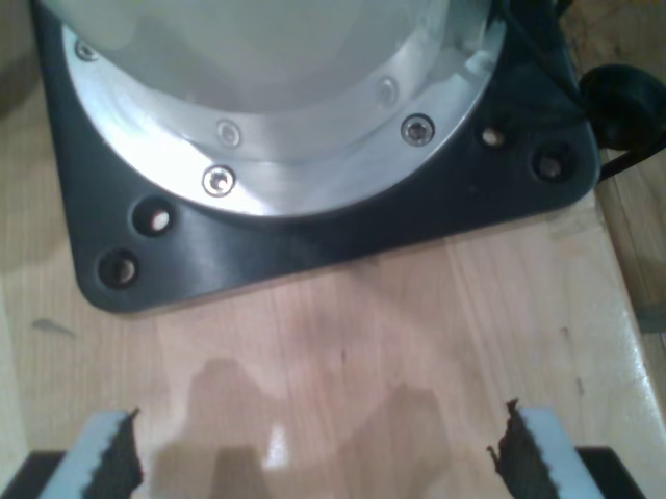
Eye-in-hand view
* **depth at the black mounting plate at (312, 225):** 6.9 inches
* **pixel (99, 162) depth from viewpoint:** 7.1 inches
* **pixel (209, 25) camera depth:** 4.2 inches
